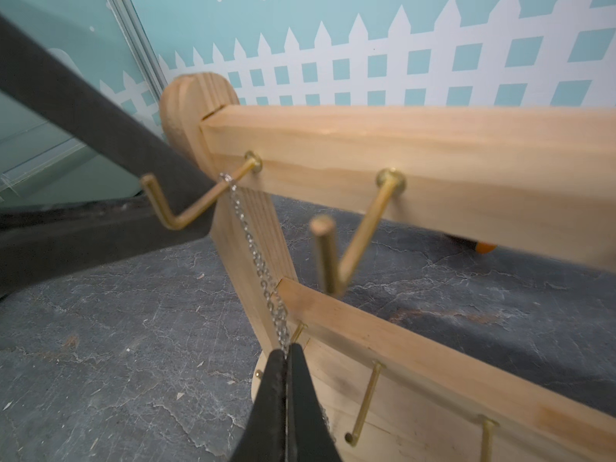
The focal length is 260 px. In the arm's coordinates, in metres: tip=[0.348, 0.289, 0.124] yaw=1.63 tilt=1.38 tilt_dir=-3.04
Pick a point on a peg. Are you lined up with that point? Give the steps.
Peg: at (208, 200)
Where the gripper would land if it went straight down: (324, 459)
Offset right in the picture ~ -0.011 m
Offset up in the picture ~ 0.021 m
Picture right, in the arm's axes = (cos(yaw), sin(yaw)) = (cos(1.63), sin(1.63)) = (-0.059, 0.998)
Picture up, in the arm's axes = (-sin(yaw), cos(yaw)) = (-0.998, -0.059)
Move = offset right * picture right + offset up * picture up = -0.011 * (-0.059, 0.998) + 0.021 * (-0.998, -0.059) = (-0.020, -0.012) m
Target = tip + move = (0.348, 0.289) + (-0.020, -0.012) = (0.328, 0.277) m
Distance to move = sqrt((-0.020)**2 + (-0.012)**2) = 0.023 m
Lined up (within 0.02 m)? 0.023 >= 0.02, so no
